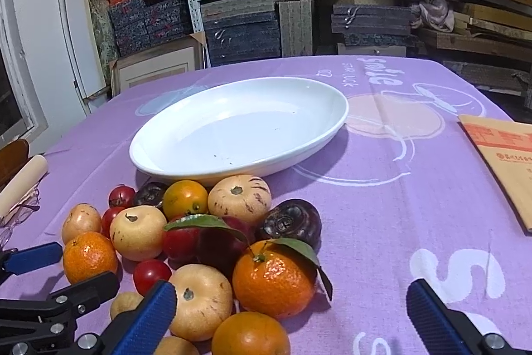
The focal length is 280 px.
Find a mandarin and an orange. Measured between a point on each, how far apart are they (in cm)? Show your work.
Mandarin: at (89, 254), depth ≈ 15.6 cm
Orange: at (273, 281), depth ≈ 13.3 cm
Difference in the image plane ≈ 13.3 cm
Depth difference = 15.6 − 13.3 = 2.3 cm
Total distance = √(difference in the image plane² + depth difference²) = √(13.3² + 2.3²) = 13.5 cm
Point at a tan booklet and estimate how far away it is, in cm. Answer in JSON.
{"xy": [500, 142], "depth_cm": 26.7}
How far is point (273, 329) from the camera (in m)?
0.12
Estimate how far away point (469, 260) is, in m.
0.16
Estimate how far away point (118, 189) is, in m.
0.23
